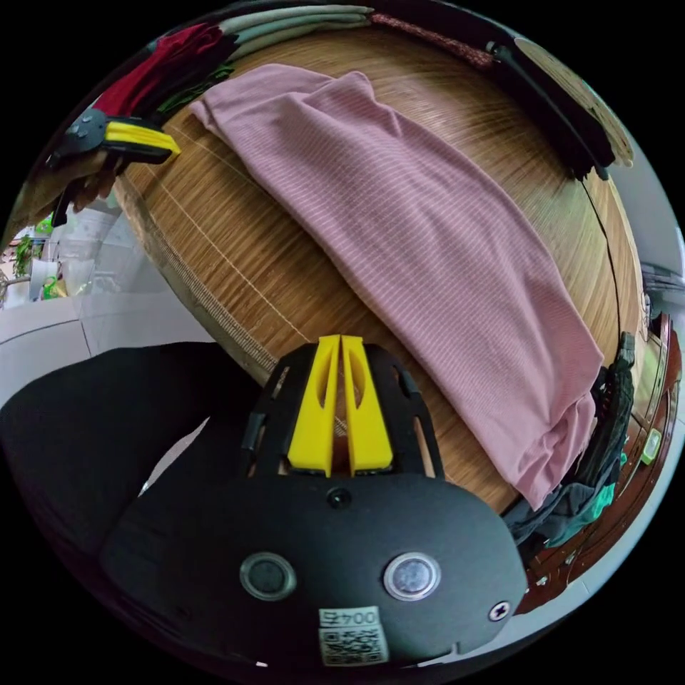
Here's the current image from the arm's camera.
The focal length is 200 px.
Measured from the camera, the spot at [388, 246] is 4 inches away.
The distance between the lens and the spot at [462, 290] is 5 inches.
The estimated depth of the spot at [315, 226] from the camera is 4 inches.
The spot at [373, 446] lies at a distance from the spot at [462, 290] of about 4 inches.
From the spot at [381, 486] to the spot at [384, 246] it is 5 inches.
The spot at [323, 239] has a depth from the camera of 4 inches.
